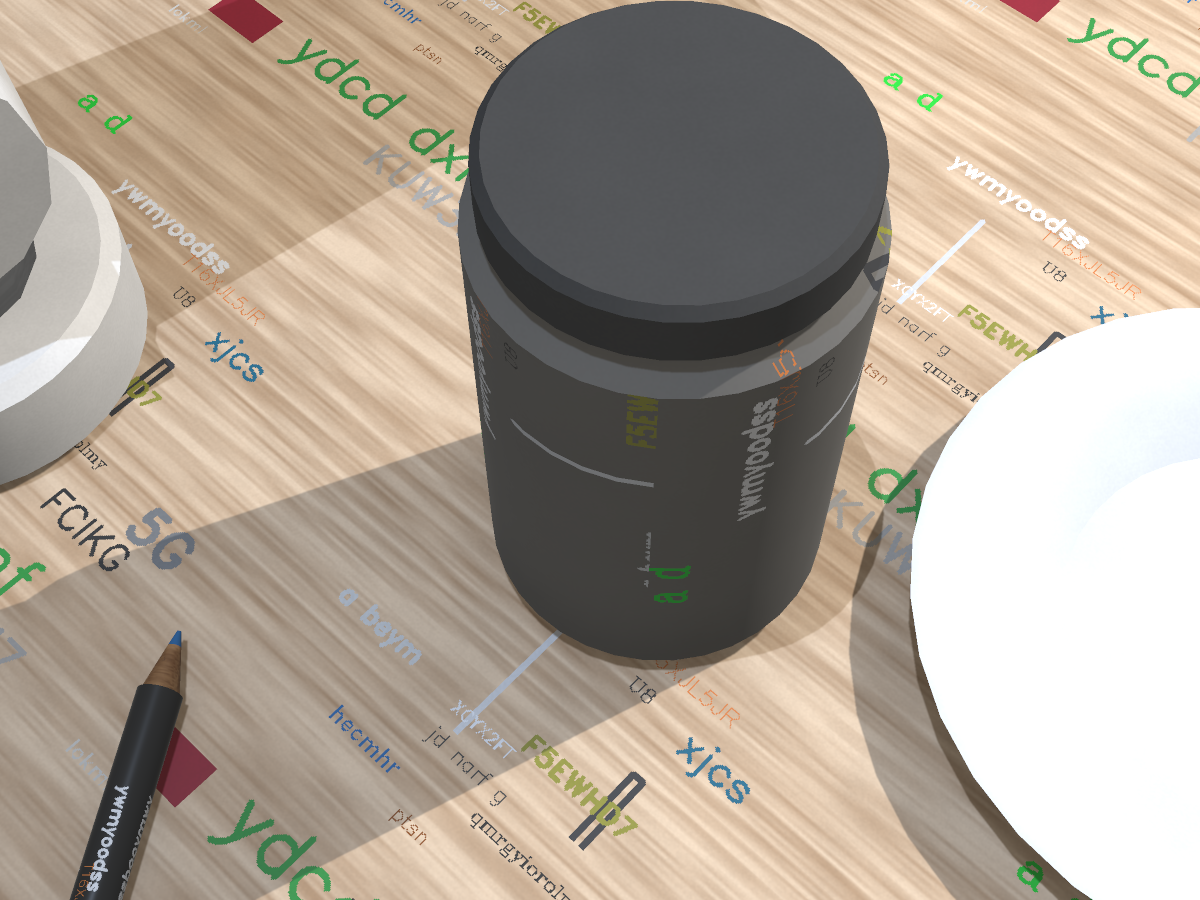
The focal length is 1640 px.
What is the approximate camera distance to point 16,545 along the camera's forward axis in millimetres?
396

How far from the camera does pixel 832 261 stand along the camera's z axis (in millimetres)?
270

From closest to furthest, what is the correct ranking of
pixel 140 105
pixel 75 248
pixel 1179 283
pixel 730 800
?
pixel 730 800, pixel 75 248, pixel 1179 283, pixel 140 105

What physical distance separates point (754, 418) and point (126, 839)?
0.167 m

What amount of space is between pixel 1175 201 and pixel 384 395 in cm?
22.3

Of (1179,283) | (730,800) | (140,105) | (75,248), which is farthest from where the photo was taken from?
(140,105)

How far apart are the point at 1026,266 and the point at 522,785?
19.6 cm

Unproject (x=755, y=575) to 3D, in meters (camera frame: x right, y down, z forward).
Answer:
(0.033, 0.027, 0.348)

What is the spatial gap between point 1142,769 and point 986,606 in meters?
0.049

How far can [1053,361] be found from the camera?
40.4cm

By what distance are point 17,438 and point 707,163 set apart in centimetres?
19.7

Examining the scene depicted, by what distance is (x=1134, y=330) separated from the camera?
40.9cm

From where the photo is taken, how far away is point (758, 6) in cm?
48.9

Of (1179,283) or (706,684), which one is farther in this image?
(1179,283)

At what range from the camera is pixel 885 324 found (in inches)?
16.90

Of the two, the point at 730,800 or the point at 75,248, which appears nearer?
the point at 730,800

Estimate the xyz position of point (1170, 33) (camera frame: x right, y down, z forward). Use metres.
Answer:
(0.169, -0.123, 0.483)

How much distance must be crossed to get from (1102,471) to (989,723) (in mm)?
78

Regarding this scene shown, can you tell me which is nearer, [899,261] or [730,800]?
[730,800]

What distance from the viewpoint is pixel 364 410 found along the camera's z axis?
0.416 meters

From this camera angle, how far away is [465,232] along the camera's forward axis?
296 millimetres

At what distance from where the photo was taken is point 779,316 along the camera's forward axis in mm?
270

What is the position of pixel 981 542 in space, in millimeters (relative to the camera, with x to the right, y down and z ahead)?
(89, 22, 382)
